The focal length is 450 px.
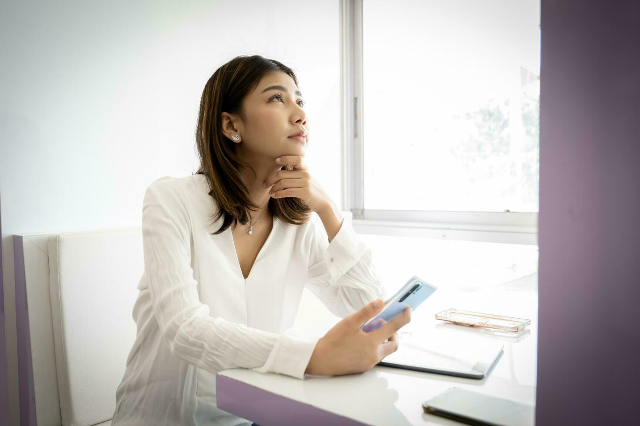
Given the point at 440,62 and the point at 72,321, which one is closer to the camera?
the point at 72,321

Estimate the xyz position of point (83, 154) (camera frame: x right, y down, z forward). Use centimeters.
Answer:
(-81, -20, 155)

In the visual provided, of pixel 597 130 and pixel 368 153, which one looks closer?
pixel 597 130

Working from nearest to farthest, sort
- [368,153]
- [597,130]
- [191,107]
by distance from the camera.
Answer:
[597,130] < [191,107] < [368,153]

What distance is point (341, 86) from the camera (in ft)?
9.00

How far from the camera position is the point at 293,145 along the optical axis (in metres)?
1.21

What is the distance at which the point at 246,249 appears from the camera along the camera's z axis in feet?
3.92

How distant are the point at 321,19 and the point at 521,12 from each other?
1098mm

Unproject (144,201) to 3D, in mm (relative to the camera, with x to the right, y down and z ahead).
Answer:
(-414, -27, 1064)

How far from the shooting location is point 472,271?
7.14 feet

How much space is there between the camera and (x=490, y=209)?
2182mm

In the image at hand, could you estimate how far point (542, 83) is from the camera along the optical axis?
0.41 metres

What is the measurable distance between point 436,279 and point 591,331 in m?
1.98

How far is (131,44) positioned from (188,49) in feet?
0.88

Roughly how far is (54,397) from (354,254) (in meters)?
1.05

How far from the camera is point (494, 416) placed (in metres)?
0.60

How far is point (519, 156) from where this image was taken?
6.62 ft

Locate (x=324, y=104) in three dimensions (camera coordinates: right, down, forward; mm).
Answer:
(24, -629, 2619)

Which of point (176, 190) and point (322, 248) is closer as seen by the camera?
point (176, 190)

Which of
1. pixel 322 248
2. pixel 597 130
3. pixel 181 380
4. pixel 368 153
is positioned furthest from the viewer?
pixel 368 153

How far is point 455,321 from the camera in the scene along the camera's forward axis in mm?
1195

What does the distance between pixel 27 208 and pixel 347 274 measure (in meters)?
1.05

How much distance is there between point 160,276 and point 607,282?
76cm
